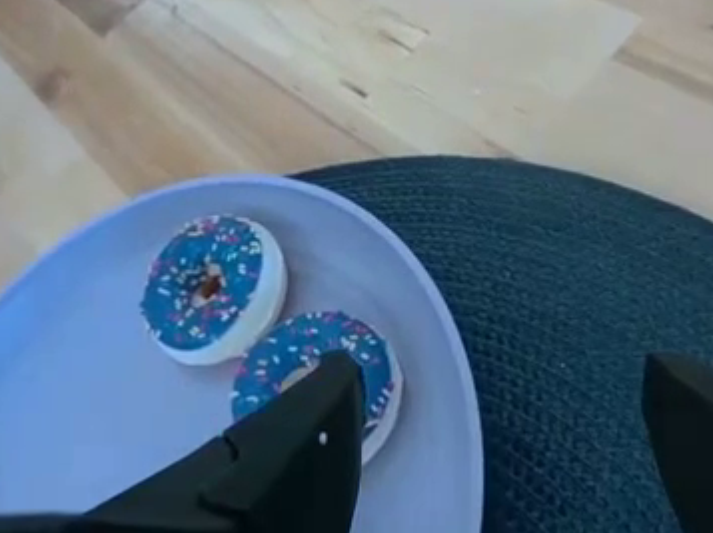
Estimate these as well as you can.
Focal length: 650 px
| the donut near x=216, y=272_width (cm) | 4.7 |
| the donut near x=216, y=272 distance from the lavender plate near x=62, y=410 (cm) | 7.6 |
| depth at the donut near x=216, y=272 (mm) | 202 |
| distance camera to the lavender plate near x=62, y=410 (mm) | 218 |
